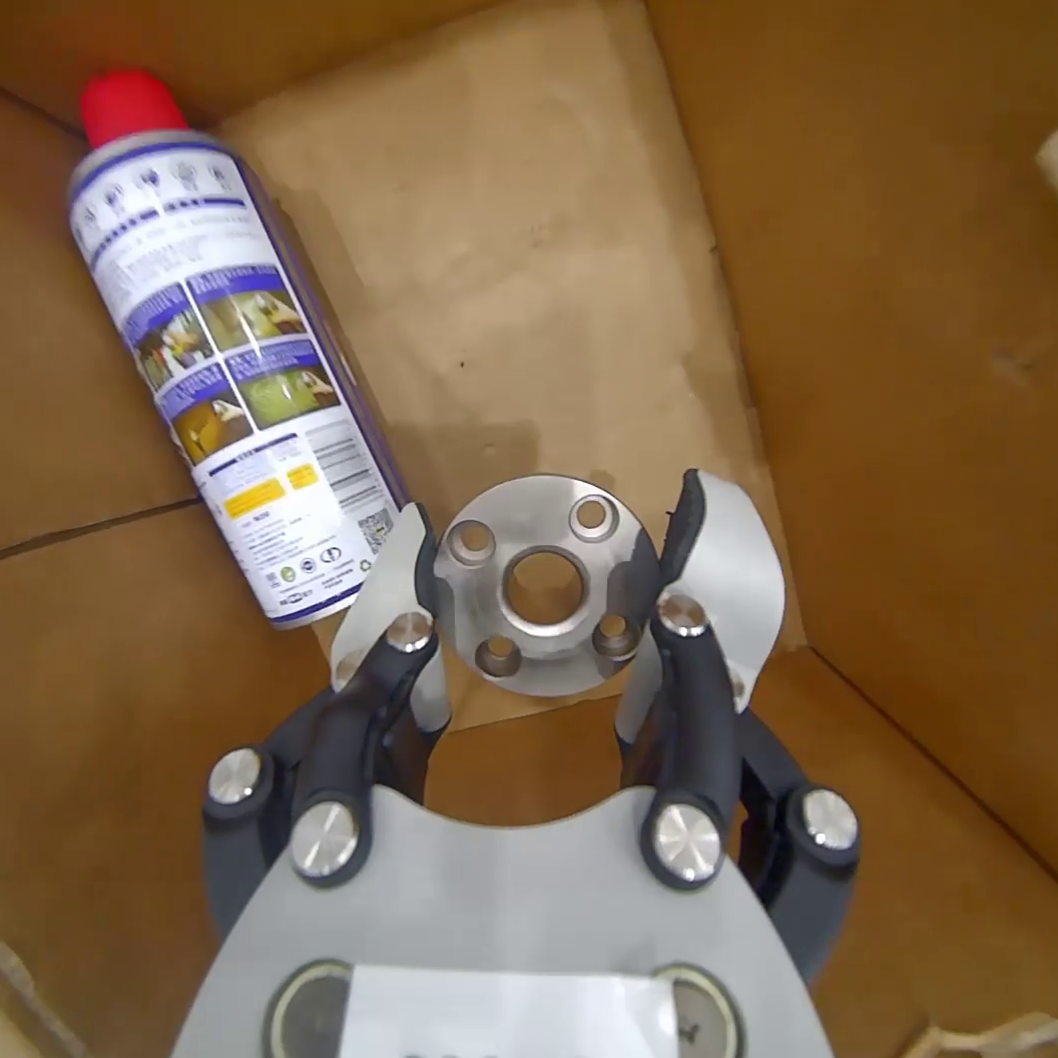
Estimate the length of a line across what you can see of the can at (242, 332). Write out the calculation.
True size ≈ 6.0 cm
Edges: (145, 382), (316, 296)
Apparent size = √((316 - 145)² + (382 - 296)²) = 191 px
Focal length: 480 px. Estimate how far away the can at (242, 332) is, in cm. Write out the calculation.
Depth = focal length · true size / apparent size = 480 · 6.0 / 191 = 15.1 cm
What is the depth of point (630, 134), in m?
0.17
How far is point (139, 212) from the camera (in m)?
0.13
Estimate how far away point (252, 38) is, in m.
0.15
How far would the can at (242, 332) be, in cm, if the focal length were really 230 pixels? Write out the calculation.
Depth = focal length · true size / apparent size = 230 · 6.0 / 191 = 7.2 cm
